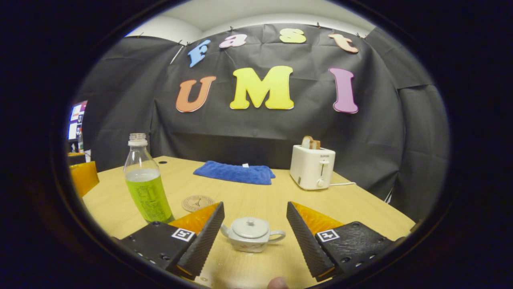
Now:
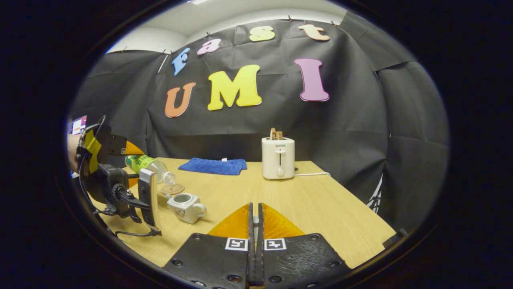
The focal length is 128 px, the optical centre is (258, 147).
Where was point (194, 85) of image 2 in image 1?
[214, 80]
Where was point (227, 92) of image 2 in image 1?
[255, 91]
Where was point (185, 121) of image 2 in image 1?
[200, 117]
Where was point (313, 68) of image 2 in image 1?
[346, 79]
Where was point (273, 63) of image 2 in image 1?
[305, 68]
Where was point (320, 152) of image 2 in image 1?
[343, 163]
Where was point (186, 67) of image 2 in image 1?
[205, 60]
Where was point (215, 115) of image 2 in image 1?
[238, 115]
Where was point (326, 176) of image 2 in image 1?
[355, 186]
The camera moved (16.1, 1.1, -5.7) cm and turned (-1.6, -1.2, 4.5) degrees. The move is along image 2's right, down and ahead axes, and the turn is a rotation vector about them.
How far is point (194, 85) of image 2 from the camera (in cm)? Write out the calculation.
Match in image 1: (214, 80)
Lens distortion: too large to triangulate
Estimated depth ≈ 77.0 cm
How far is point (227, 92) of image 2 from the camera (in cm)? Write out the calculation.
Match in image 1: (255, 91)
Lens distortion: too large to triangulate
Estimated depth ≈ 71.2 cm
